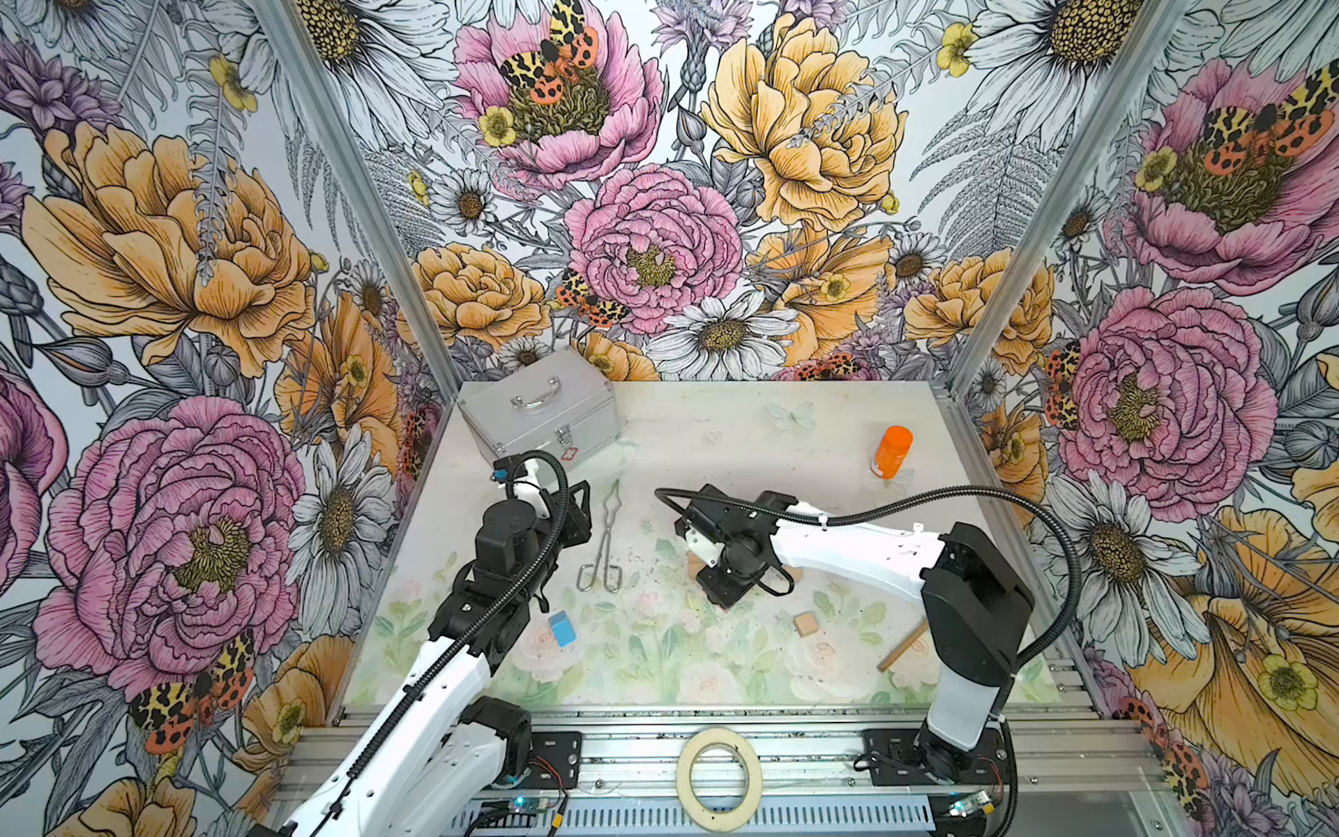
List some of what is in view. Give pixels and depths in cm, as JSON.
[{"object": "metal tongs", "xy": [612, 572], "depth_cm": 93.2}, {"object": "masking tape roll", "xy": [727, 735], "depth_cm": 74.8}, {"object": "orange plastic bottle", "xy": [897, 441], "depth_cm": 101.5}, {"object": "thin wood stick", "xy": [904, 644], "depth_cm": 85.9}, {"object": "aluminium frame rail", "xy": [575, 752], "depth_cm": 75.3}]
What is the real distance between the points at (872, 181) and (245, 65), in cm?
91.6
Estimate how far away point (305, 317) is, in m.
0.779
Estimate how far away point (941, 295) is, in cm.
109.7
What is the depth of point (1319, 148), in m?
0.568
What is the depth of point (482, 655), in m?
0.528
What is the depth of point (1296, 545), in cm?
59.3
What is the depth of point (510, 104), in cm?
82.0
